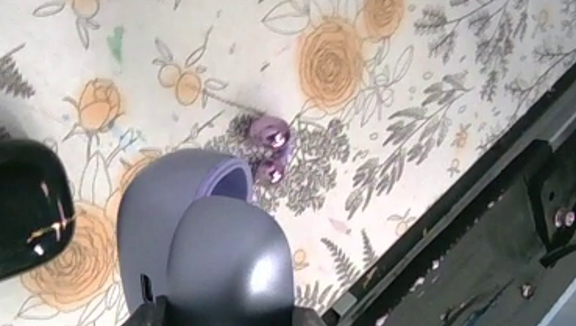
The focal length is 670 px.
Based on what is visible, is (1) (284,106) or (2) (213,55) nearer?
(2) (213,55)

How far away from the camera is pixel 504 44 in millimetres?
403

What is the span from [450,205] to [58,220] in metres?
0.247

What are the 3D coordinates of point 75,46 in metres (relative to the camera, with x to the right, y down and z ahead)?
(-0.075, -0.041, 0.237)

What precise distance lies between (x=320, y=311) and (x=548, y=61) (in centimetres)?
22.1

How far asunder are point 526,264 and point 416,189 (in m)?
0.132

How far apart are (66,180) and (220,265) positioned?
4.40 inches

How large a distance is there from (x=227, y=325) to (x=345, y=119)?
0.681ft

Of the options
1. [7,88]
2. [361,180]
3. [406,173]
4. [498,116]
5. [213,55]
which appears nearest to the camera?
[7,88]

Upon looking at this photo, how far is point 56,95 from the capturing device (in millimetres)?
235

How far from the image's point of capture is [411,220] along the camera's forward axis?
1.229 feet

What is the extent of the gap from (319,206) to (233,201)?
0.189 meters

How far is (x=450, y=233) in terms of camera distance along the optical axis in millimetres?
402

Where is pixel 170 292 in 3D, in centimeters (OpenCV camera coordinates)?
(-2.4, 2.7, 13.6)

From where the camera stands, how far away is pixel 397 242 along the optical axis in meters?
0.371

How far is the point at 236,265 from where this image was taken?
0.432 ft

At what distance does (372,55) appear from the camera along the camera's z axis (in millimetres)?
334

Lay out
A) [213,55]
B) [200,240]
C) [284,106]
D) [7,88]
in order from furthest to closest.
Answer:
[284,106]
[213,55]
[7,88]
[200,240]

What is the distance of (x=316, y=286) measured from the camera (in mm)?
334

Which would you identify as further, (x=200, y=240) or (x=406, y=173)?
(x=406, y=173)

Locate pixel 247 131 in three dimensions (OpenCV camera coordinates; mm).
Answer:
(-18, -13, 292)

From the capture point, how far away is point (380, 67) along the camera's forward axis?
13.36 inches

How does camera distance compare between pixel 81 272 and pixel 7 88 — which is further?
pixel 81 272
